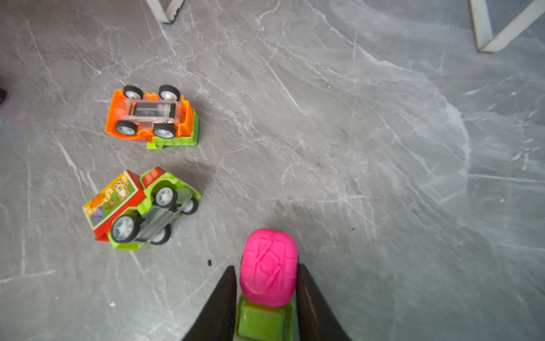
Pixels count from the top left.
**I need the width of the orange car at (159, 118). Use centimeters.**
~3.7 cm

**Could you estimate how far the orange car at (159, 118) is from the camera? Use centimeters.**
~12.0 cm

